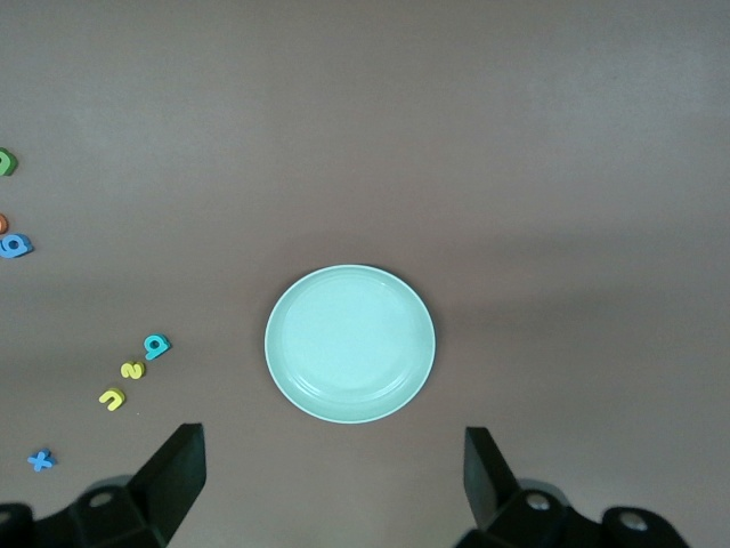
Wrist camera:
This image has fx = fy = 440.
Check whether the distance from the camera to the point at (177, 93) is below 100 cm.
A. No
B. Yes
B. Yes
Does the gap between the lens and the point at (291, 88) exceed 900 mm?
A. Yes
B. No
B. No
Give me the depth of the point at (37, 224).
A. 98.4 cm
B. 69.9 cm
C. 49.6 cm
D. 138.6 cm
C. 49.6 cm
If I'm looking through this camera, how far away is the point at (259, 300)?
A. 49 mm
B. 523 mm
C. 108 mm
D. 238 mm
B. 523 mm
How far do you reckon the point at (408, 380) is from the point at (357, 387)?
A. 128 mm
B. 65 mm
B. 65 mm
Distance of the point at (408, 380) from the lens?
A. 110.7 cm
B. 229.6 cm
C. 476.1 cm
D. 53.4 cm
D. 53.4 cm
